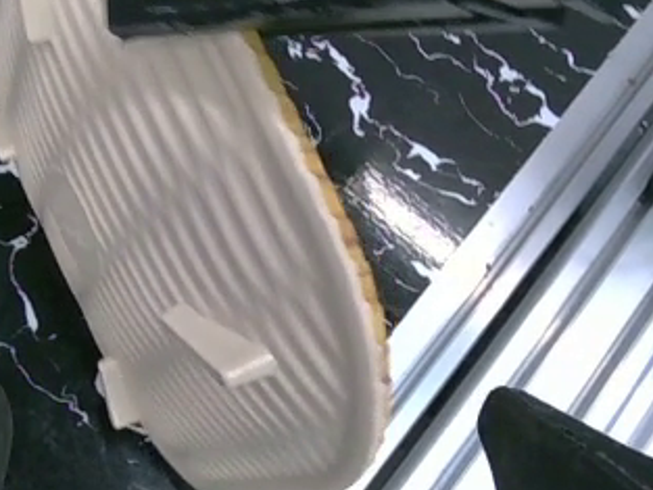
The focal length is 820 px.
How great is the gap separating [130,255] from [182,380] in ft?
0.12

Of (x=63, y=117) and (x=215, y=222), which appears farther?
(x=63, y=117)

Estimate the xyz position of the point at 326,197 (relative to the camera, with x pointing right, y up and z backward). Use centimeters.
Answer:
(0.0, 0.9, -16.0)

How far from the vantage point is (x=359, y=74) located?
40.1cm

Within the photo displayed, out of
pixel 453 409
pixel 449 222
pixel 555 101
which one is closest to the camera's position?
pixel 453 409

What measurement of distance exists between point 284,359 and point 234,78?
6.3 cm

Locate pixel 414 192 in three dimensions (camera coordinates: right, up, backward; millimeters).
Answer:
(40, 24, -388)

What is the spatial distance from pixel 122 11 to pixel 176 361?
9.6 centimetres

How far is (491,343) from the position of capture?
376 mm

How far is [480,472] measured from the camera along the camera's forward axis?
0.35 meters

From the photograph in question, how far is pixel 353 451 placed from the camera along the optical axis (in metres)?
0.18

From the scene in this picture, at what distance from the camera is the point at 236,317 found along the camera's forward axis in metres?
0.19

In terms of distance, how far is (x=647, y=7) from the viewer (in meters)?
0.45

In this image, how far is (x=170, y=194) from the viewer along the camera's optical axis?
0.624 feet

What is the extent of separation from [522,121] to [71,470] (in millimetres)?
268

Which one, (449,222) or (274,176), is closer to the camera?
(274,176)

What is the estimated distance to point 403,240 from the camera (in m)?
0.38

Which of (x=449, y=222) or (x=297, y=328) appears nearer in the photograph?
(x=297, y=328)

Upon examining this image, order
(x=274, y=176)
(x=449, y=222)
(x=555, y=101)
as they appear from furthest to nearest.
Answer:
(x=555, y=101) → (x=449, y=222) → (x=274, y=176)

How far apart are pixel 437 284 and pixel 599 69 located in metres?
0.15

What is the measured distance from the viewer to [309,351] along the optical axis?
176mm

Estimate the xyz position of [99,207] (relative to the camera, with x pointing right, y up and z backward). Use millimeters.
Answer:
(-61, 10, -215)
